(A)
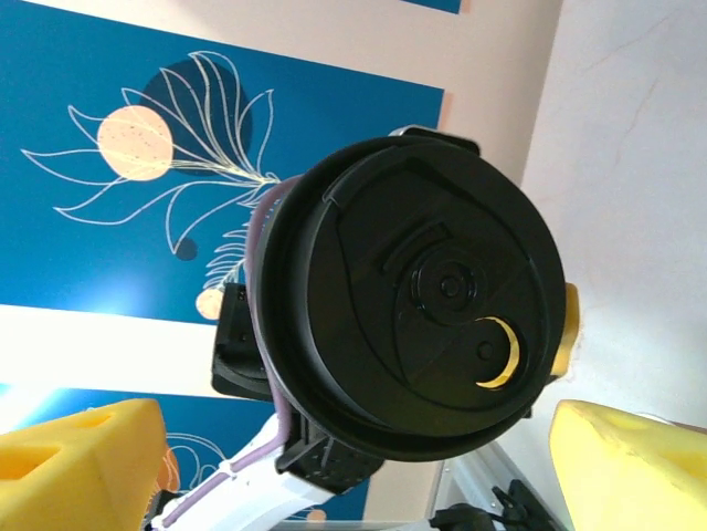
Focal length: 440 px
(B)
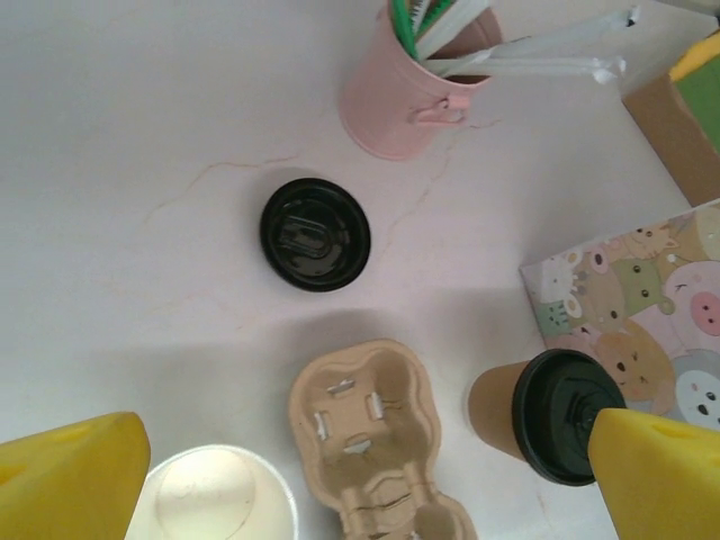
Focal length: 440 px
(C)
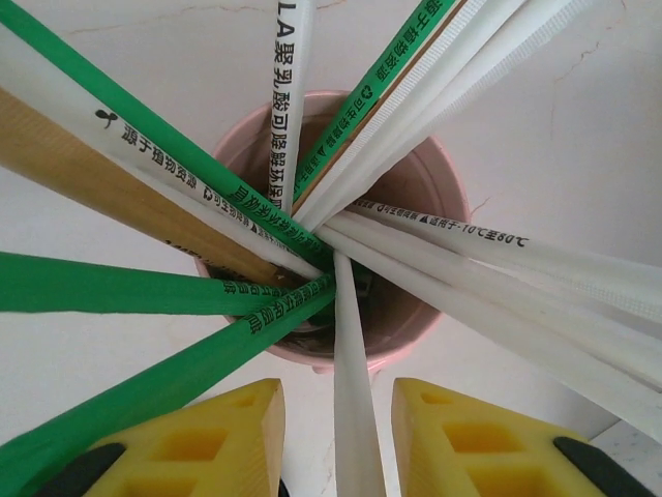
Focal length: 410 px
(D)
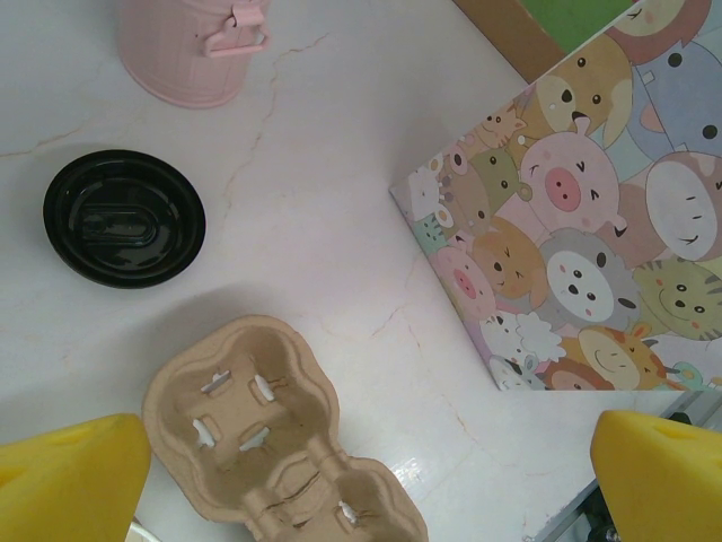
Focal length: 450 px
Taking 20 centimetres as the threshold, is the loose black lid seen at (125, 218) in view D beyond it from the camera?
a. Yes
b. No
a

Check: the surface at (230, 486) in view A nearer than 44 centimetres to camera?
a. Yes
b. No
a

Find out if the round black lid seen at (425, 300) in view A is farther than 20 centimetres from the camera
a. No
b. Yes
a

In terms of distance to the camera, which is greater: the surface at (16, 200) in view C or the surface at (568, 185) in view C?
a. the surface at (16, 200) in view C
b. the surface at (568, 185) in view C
b

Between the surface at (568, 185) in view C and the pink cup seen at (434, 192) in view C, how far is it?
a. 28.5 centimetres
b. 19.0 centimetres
b

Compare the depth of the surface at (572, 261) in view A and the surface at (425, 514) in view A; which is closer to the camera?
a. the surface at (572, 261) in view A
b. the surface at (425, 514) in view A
a

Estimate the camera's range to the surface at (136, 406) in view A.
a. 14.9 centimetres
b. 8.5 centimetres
b

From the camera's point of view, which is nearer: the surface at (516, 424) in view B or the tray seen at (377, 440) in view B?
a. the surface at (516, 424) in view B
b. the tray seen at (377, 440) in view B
a

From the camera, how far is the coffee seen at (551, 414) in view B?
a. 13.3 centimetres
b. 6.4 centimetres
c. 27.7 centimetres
c

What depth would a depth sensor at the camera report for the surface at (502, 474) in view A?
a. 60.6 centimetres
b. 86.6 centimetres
a

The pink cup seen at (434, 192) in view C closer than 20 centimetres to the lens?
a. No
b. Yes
b

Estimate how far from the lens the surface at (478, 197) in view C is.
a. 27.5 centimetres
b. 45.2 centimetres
a

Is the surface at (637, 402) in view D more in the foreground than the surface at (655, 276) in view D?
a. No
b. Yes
a

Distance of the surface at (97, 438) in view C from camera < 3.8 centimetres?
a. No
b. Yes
a

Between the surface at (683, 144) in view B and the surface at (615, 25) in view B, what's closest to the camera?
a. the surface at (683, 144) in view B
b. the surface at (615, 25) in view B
b

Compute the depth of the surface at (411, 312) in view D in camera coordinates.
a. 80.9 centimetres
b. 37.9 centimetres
b

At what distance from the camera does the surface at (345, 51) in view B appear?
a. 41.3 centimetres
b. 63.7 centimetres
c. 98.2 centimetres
a

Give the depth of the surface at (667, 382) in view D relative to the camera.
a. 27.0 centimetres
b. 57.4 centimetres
a

